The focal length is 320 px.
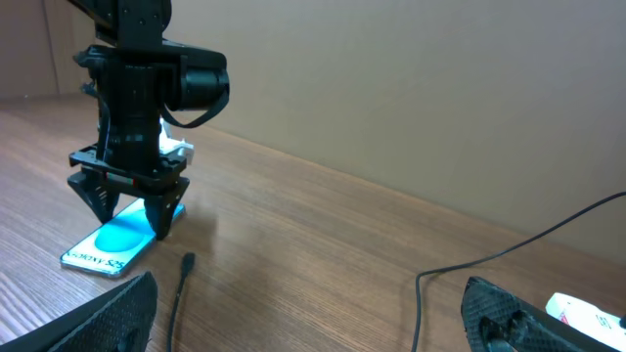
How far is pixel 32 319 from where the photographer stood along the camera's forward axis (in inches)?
10.65

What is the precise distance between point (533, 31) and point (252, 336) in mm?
544

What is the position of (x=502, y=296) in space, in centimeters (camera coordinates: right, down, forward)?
(4.7, 3.0, 7.7)

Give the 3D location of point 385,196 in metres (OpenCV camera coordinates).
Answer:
(0.142, 0.039, 0.595)

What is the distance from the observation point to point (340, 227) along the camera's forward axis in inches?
18.81

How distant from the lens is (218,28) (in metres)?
0.696

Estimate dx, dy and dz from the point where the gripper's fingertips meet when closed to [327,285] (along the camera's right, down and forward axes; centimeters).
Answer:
(2.0, 9.1, 26.7)

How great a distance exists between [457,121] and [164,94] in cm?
45.7

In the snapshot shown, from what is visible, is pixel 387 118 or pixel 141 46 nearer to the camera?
pixel 141 46

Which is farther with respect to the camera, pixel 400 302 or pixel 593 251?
pixel 593 251

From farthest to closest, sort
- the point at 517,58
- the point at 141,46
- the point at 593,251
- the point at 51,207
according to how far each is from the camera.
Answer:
the point at 593,251 → the point at 517,58 → the point at 51,207 → the point at 141,46

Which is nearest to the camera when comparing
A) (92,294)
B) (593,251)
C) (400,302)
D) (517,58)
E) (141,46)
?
(141,46)

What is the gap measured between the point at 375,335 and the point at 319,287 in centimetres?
7.8

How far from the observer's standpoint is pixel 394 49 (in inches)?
21.58

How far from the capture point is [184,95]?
0.311 meters

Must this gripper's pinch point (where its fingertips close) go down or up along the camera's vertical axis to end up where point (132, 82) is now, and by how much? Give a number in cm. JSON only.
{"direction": "up", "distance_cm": 11.8}

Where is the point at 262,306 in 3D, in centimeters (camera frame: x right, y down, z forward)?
(-4.8, 13.3, 32.1)

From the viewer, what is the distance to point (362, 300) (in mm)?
348

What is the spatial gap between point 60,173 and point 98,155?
247 millimetres

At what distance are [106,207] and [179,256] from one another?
4.10 inches

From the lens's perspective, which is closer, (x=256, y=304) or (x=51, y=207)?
(x=256, y=304)

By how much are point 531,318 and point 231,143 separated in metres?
0.701

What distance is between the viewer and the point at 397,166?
61.3 cm

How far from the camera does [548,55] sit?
17.97 inches

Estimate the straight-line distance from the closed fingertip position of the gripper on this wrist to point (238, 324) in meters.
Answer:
0.238

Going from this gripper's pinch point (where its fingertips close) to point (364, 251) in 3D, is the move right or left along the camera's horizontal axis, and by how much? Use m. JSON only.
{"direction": "right", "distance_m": 0.074}

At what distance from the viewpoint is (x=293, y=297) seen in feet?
1.108
